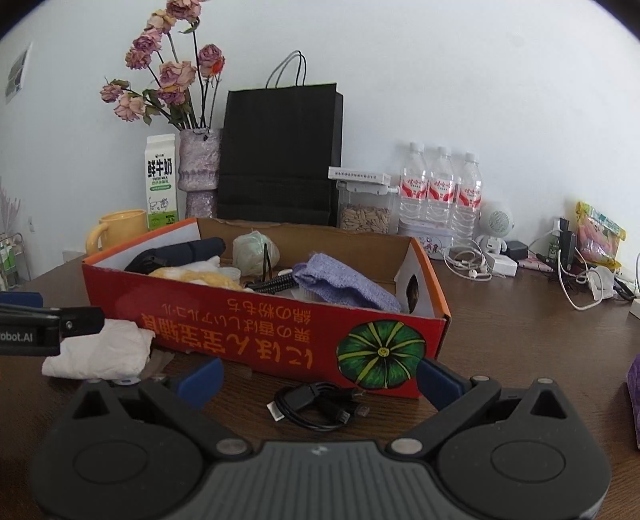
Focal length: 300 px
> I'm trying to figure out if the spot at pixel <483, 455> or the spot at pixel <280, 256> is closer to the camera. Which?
spot at pixel <483, 455>
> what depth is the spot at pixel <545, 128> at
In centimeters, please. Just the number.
49
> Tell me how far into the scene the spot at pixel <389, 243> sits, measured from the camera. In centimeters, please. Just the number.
39
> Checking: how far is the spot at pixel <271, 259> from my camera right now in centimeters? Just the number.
39
